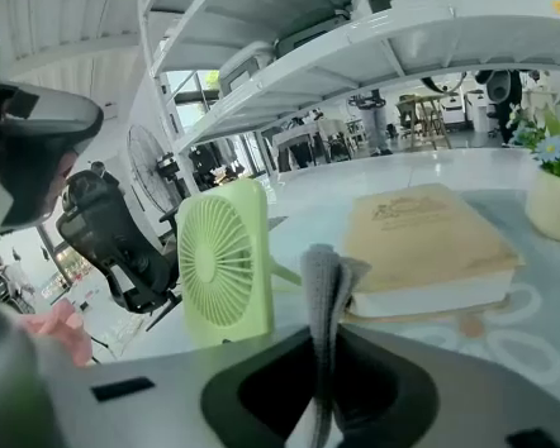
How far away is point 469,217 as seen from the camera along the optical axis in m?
0.137

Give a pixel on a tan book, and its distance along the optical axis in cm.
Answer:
(423, 243), 14.2 cm

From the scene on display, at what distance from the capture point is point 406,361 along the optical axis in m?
0.051

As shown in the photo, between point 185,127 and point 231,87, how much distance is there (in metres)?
4.099

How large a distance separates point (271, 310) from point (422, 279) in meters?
0.116

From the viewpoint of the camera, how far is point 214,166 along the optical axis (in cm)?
415.2

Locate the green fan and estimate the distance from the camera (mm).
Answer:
(222, 262), 159 mm

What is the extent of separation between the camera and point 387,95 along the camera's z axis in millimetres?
3064

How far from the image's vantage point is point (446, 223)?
148mm

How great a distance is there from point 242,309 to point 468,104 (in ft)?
19.268

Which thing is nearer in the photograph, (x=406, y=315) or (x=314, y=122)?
(x=406, y=315)

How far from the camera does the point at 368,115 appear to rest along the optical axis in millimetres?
2635

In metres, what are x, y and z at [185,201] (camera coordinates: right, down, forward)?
(-0.104, -0.024, 0.207)

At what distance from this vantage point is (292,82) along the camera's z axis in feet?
1.798

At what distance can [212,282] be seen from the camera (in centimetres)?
16.8

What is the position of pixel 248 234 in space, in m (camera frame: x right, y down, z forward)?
(-0.023, 0.008, 0.143)

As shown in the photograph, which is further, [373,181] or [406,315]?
[373,181]

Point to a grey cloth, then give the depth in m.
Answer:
(323,287), 0.090 m

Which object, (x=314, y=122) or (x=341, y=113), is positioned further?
(x=341, y=113)

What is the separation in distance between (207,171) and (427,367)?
4500 mm
